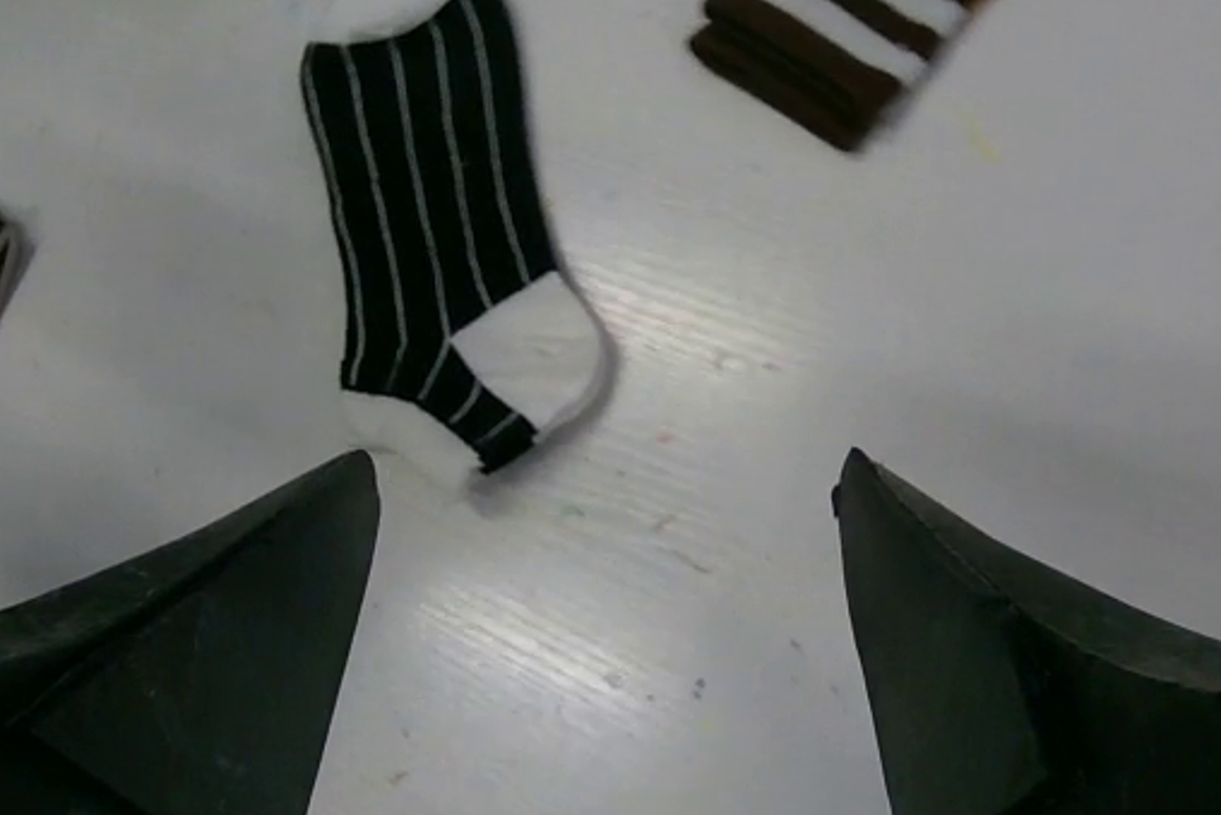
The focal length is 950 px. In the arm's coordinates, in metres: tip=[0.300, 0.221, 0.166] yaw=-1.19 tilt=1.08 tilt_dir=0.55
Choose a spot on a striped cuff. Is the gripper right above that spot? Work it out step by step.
Striped cuff: at (840, 8)
Going straight down, the gripper lands at: (769, 508)
Error right in the picture: about 0.028 m
Error up in the picture: about 0.160 m
Picture right, in the arm's axes = (cos(yaw), sin(yaw)) = (cos(-1.19), sin(-1.19)) = (0.372, -0.928)
Picture up, in the arm's axes = (-sin(yaw), cos(yaw)) = (0.928, 0.372)
Move = error right * picture right + error up * picture up = 0.028 * (0.372, -0.928) + 0.160 * (0.928, 0.372) = (0.159, 0.034) m
New position = tip + move = (0.300, 0.221) + (0.159, 0.034) = (0.459, 0.255) m
Length of the move = sqrt(0.159^2 + 0.034^2) = 0.163 m
Lined up (within 0.02 m)? 0.163 >= 0.02, so no
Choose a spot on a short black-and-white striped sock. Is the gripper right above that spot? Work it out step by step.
Short black-and-white striped sock: at (477, 349)
Going straight down, the gripper lands at: (769, 508)
Error right in the picture: about -0.095 m
Error up in the picture: about 0.052 m
Picture right, in the arm's axes = (cos(yaw), sin(yaw)) = (cos(-1.19), sin(-1.19)) = (0.372, -0.928)
Picture up, in the arm's axes = (-sin(yaw), cos(yaw)) = (0.928, 0.372)
Move = error right * picture right + error up * picture up = -0.095 * (0.372, -0.928) + 0.052 * (0.928, 0.372) = (0.013, 0.108) m
New position = tip + move = (0.300, 0.221) + (0.013, 0.108) = (0.313, 0.329) m
Length of the move = sqrt(0.013^2 + 0.108^2) = 0.109 m
Lined up (within 0.02 m)? 0.109 >= 0.02, so no
